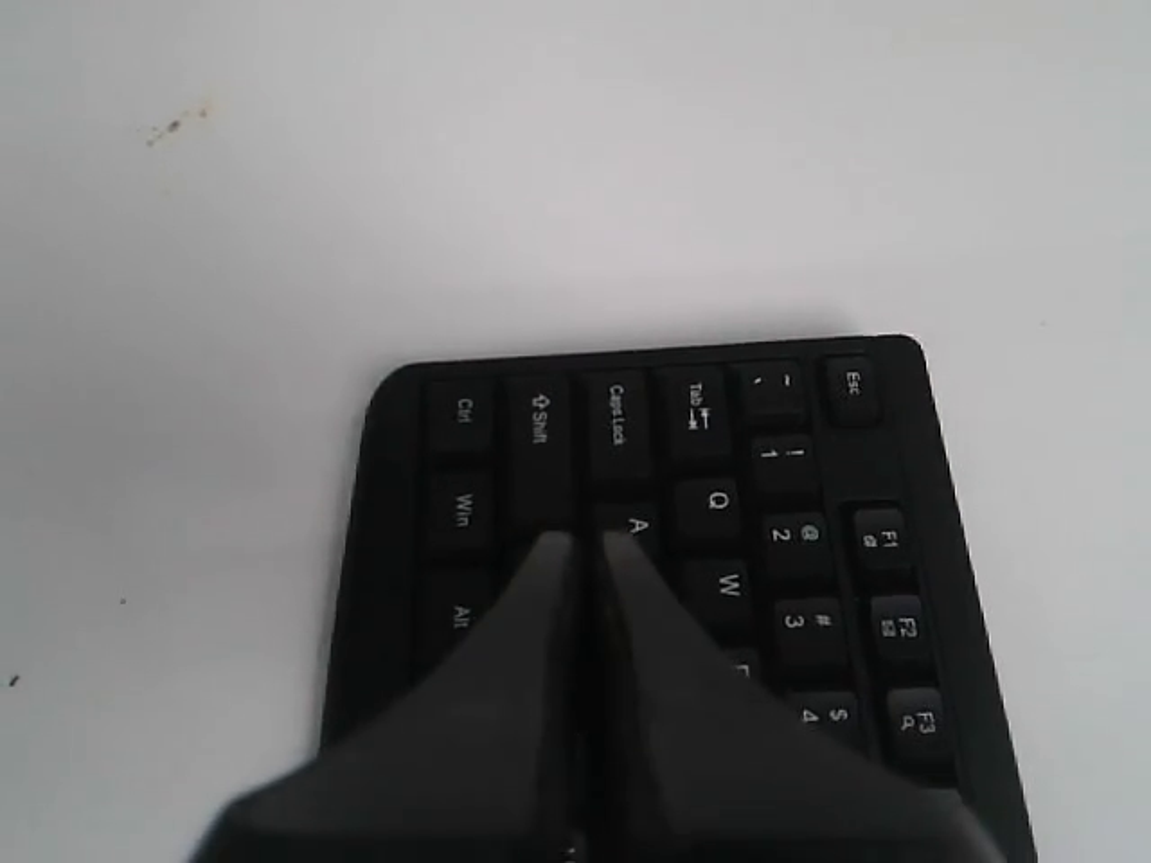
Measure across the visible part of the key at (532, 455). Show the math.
Physical size ≈ 1.4 cm
Edge pixels: (510, 456), (571, 455)
Size in the image = √((571 − 510)² + (456 − 455)²) = 61 px
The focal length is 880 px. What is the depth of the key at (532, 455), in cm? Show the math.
Depth = focal length × physical size ÷ size in the image = 880 × 1.4 ÷ 61 = 20.2 cm
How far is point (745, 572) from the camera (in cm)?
19.6
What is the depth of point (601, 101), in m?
0.277
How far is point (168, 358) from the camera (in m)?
0.242
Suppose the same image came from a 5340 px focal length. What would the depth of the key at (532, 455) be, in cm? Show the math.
Depth = focal length × physical size ÷ size in the image = 5340 × 1.4 ÷ 61 = 122.6 cm
